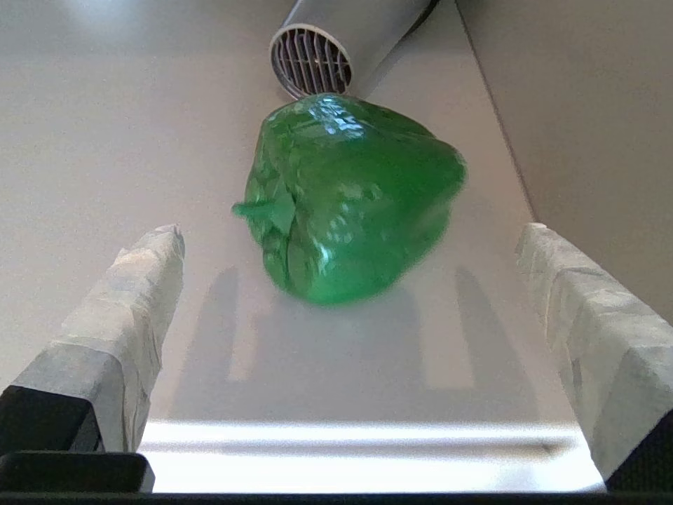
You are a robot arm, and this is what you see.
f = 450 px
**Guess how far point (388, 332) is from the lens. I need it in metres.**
0.193 metres

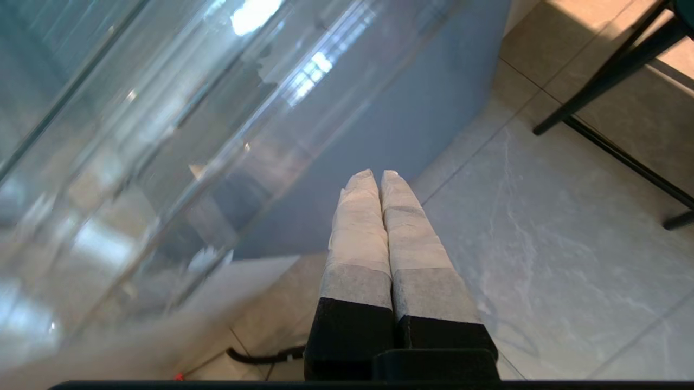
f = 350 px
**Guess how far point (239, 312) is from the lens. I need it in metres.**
1.128 metres

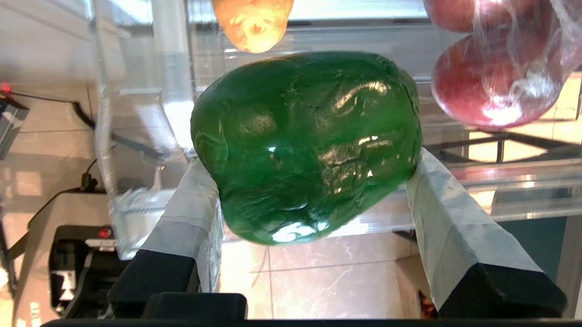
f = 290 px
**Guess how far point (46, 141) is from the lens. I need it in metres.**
1.056 metres

